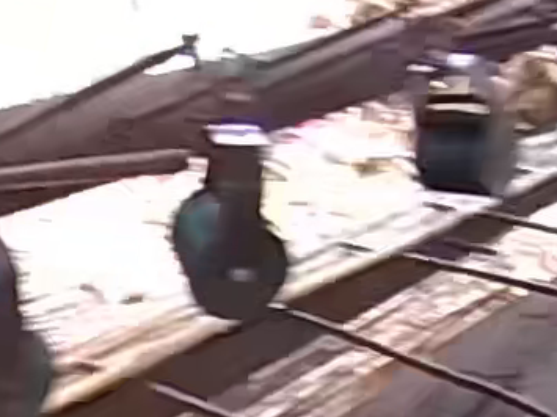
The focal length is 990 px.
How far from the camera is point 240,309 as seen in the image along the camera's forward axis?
42.0cm

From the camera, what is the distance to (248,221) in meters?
0.407

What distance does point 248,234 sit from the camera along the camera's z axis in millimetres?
408

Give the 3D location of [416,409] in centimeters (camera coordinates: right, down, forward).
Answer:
(13.4, 19.7, 96.7)

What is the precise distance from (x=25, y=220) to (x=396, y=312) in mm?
490

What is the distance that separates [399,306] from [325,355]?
0.151 m

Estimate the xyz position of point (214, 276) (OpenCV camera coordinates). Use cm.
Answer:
(-2.7, 2.9, 41.6)

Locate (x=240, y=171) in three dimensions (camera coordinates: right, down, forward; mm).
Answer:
(-16, -15, 407)

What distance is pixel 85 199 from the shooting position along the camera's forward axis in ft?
3.428

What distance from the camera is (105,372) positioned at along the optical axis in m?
0.676

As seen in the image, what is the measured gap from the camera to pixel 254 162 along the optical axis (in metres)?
0.405

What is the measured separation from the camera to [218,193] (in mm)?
412

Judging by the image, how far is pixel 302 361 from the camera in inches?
45.50

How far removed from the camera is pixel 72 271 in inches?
40.96
